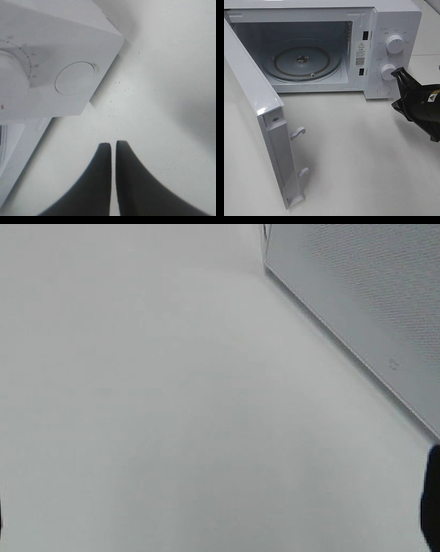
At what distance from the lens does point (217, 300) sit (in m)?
0.492

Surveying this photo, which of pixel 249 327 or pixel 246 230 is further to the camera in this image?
pixel 246 230

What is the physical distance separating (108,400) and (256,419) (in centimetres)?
11.6

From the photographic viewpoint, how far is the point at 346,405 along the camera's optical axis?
425 millimetres

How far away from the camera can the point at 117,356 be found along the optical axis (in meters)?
0.443

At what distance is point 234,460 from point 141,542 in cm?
8.6

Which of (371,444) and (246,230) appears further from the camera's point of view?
(246,230)

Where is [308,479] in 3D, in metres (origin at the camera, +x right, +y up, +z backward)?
(0.062, -0.064, -0.382)

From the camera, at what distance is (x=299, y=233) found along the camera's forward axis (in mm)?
455

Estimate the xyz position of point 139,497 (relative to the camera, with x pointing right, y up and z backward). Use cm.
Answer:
(-5.4, -7.4, -36.4)

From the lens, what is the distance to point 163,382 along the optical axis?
16.87 inches

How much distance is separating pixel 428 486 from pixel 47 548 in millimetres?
278

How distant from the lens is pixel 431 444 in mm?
409

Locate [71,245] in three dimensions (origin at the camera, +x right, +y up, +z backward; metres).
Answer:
(-0.151, 0.145, -0.531)

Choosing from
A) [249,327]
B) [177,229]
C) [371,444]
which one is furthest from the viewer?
[177,229]

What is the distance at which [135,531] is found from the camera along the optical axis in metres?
0.350

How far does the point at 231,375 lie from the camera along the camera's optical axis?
437mm

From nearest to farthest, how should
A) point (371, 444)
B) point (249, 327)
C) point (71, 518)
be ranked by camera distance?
point (71, 518)
point (371, 444)
point (249, 327)

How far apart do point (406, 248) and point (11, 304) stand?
336 mm

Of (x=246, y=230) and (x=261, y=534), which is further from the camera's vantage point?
(x=246, y=230)

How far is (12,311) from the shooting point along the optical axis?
0.469 m

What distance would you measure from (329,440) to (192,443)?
103mm
